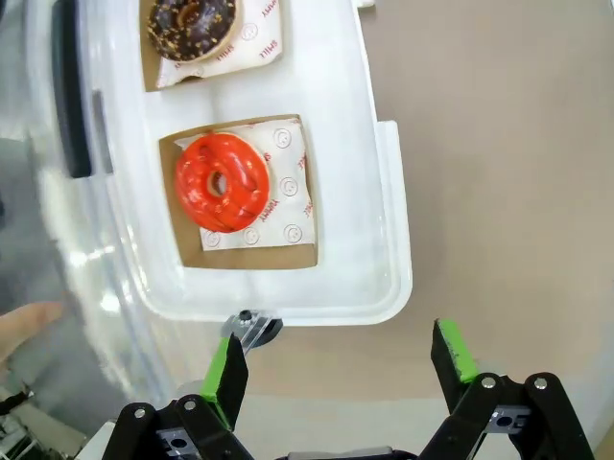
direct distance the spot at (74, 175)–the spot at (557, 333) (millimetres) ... 441
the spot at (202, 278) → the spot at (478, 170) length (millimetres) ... 295
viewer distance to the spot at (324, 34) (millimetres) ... 262
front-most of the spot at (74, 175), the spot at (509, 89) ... spot at (74, 175)
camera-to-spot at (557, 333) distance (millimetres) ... 302
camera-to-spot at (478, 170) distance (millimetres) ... 276
